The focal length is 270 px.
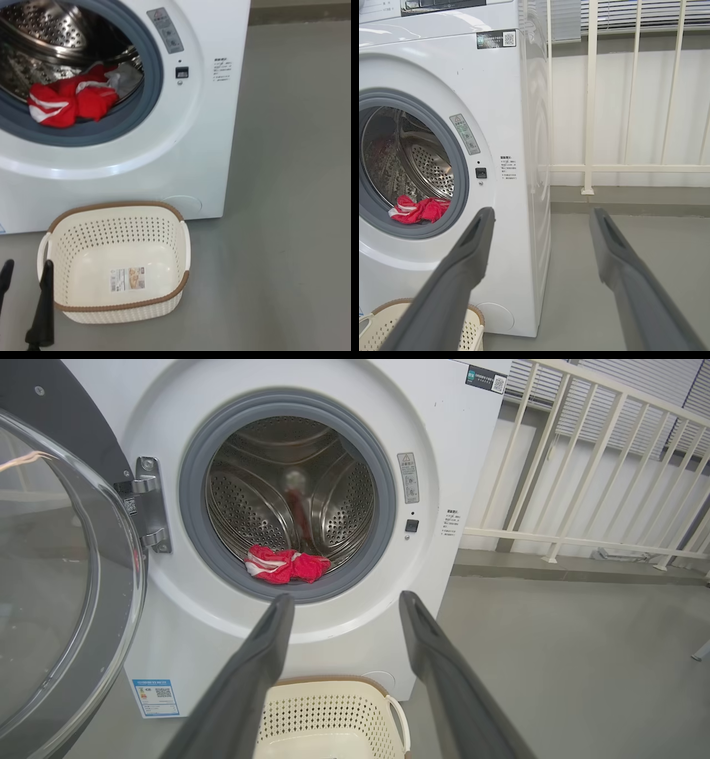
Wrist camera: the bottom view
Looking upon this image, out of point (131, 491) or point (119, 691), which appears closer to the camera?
point (131, 491)

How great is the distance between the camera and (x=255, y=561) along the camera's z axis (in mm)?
512

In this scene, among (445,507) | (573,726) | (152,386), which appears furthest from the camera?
(573,726)

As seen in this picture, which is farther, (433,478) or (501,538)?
(501,538)

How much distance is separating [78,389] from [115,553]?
160 mm

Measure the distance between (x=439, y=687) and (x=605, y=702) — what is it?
42.08 inches

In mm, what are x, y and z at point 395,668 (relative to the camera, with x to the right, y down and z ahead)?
(86, 212, 597)

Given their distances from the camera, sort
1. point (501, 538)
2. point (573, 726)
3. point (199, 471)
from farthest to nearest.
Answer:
1. point (501, 538)
2. point (573, 726)
3. point (199, 471)

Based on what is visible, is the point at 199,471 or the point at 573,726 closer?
the point at 199,471

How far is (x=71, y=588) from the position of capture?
259mm

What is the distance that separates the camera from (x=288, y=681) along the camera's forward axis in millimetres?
531

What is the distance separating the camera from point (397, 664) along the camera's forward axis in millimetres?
593

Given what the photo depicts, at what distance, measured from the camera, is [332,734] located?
579mm

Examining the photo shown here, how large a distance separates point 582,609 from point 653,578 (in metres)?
0.997

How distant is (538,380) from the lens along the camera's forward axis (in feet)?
4.123

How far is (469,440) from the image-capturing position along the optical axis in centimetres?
40.9

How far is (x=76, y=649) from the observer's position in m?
0.264

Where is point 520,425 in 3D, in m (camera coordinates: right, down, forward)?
(0.872, -0.781, 1.416)

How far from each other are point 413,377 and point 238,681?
423 millimetres

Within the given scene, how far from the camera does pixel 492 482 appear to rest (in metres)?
1.485

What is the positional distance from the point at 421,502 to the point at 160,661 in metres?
0.532

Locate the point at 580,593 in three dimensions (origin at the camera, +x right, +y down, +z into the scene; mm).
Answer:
(1248, 116, 1484)

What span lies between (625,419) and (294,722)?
213.8cm
